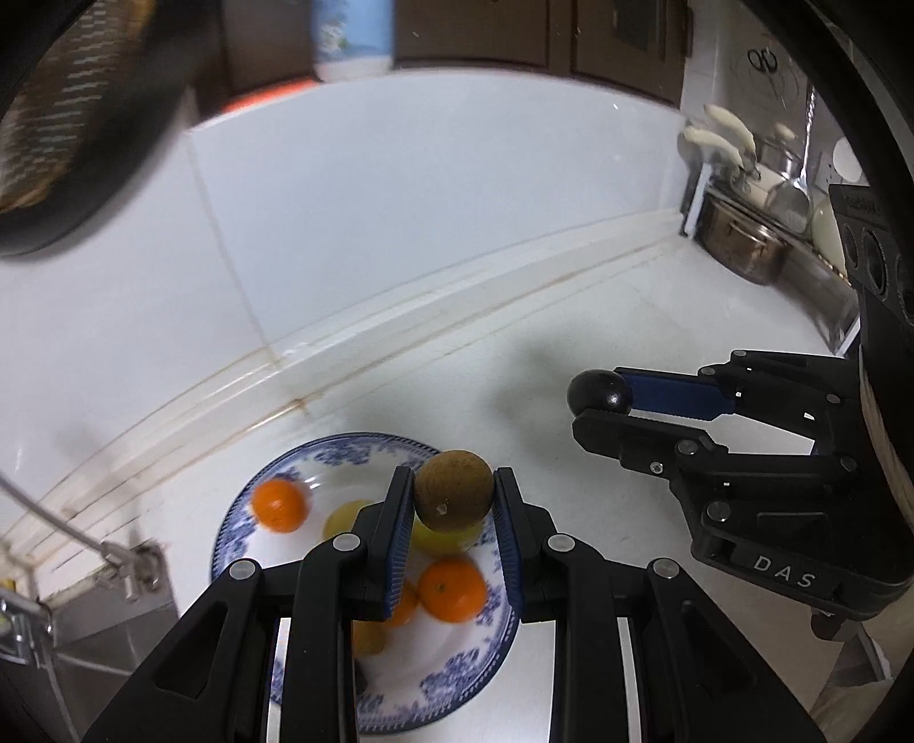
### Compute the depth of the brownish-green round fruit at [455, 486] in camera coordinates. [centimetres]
10.7 centimetres

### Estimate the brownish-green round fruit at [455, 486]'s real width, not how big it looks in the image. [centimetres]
2.6 centimetres

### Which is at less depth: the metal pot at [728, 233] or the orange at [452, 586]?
The orange

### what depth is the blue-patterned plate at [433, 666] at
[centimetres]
16.3 centimetres

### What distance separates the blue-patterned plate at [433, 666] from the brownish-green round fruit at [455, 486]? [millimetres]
148 millimetres

